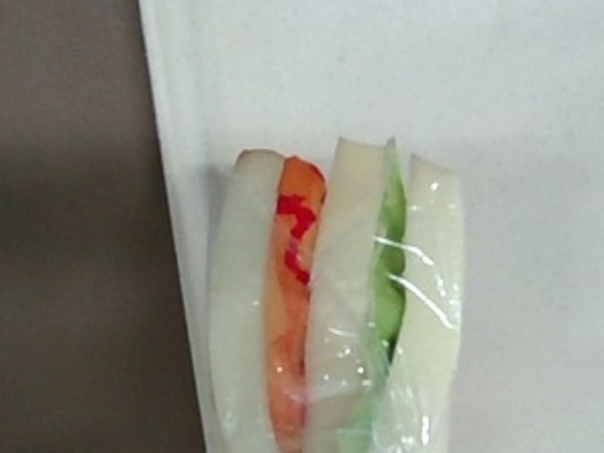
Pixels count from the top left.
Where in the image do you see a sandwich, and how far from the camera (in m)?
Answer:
[329, 347], 0.14 m
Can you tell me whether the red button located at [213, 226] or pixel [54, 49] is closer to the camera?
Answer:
I can't spot any red button.
